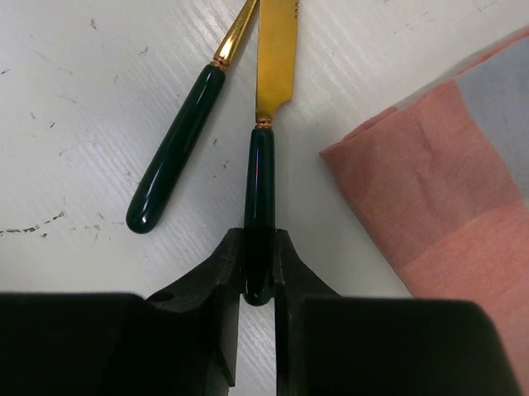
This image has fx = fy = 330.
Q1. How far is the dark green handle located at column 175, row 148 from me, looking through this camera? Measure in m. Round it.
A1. 0.14 m.

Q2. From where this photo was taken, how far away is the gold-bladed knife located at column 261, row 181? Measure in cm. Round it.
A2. 14 cm.

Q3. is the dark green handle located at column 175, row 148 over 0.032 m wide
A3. Nope.

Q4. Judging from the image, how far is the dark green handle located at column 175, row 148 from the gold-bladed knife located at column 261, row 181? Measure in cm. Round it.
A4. 4 cm.

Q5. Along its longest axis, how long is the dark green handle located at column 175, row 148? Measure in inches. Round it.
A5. 3 in.

